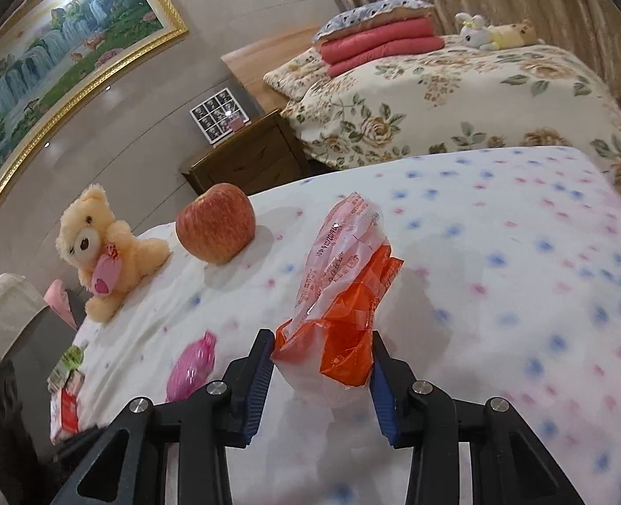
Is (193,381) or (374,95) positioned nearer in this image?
(193,381)

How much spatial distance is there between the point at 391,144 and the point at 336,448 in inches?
37.92

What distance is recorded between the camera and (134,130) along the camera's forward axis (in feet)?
3.708

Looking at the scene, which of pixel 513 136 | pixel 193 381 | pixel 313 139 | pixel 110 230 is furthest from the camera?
pixel 313 139

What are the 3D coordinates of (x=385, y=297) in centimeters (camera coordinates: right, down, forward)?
(4.9, 2.9, 16.9)

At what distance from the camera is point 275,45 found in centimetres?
129.8

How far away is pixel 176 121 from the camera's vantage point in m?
1.246

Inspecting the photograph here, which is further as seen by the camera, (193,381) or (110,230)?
(110,230)

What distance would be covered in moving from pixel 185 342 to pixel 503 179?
1.080 feet

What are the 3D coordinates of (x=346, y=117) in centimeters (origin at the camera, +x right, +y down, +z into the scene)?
(14.2, -54.8, 99.3)

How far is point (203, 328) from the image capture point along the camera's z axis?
232mm

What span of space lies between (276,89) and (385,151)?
2.558ft

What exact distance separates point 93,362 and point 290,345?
413mm

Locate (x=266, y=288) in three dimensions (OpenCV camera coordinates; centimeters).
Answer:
(-3.8, 3.1, 23.1)

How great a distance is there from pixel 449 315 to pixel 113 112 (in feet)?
5.420

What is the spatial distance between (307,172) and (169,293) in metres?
1.168

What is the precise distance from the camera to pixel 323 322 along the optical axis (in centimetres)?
9.9

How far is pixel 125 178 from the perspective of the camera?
1182mm

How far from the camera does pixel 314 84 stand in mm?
1221

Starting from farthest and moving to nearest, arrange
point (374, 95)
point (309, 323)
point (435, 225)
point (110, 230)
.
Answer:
point (374, 95), point (110, 230), point (435, 225), point (309, 323)

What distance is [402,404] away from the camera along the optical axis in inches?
2.66

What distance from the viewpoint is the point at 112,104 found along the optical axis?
0.998m

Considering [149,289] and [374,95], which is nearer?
[149,289]
